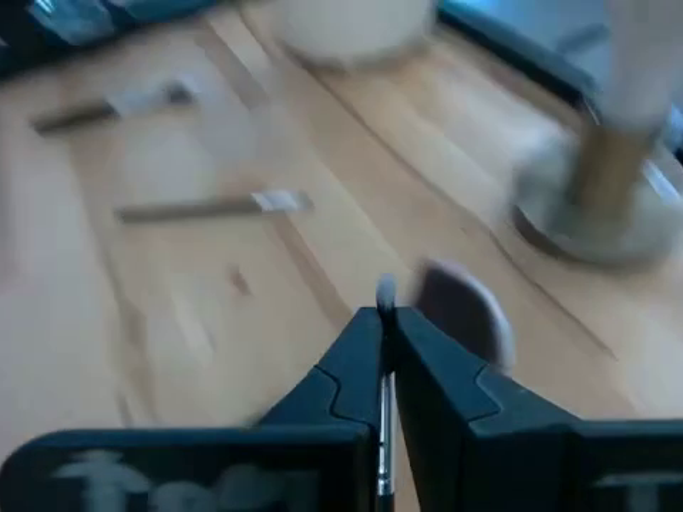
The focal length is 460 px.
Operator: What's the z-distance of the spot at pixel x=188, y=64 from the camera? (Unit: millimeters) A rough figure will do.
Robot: around 453 millimetres
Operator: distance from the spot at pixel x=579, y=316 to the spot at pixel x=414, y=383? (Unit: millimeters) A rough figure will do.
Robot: around 200 millimetres
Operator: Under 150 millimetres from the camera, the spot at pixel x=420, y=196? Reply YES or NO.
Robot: NO
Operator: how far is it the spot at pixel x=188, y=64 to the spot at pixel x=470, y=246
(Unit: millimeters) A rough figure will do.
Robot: around 339 millimetres
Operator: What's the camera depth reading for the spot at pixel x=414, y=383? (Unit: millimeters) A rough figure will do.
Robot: around 82 millimetres
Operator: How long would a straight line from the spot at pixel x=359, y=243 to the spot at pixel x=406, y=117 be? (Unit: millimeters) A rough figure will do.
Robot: around 129 millimetres
